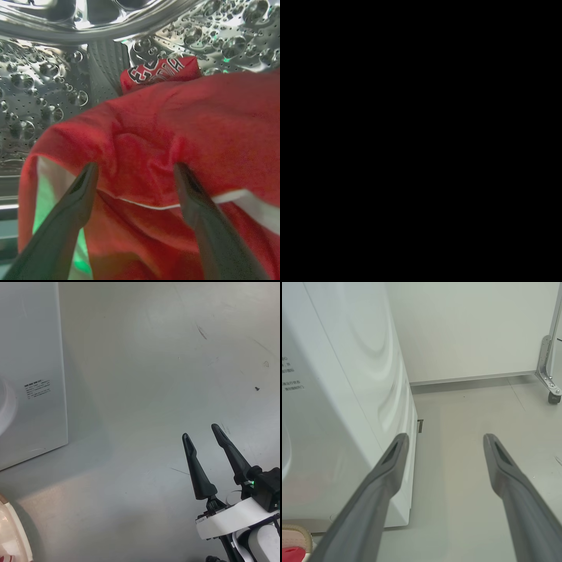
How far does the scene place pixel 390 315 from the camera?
1.600 ft

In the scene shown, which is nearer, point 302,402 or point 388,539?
point 302,402

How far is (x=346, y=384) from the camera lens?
0.804 feet

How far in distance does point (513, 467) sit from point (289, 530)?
1.504 feet

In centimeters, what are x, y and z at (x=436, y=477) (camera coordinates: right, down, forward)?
(4.5, 16.3, 56.5)

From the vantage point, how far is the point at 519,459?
55.9 cm

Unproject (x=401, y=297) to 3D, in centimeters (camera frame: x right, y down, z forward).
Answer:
(-6.9, -42.5, 65.4)

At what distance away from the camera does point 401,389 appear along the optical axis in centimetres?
53.0

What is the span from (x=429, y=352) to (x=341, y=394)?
0.616 meters

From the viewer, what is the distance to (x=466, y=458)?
598mm

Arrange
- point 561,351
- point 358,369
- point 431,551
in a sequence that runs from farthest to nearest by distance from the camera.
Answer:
1. point 561,351
2. point 431,551
3. point 358,369

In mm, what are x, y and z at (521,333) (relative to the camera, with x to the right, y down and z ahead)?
(389, -345, 708)

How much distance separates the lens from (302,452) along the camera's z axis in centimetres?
26.8

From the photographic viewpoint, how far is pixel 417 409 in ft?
2.761

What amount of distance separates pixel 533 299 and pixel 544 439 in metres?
0.494

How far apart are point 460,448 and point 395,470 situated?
22.75 inches

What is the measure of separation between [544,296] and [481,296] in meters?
0.224

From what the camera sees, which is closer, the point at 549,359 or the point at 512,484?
the point at 512,484

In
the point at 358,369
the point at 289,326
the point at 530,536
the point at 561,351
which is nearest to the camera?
the point at 530,536

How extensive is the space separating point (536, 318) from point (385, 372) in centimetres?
63.8

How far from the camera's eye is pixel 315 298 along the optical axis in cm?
19.7

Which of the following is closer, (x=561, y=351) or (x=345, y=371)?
(x=345, y=371)

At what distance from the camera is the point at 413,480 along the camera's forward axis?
22.50 inches
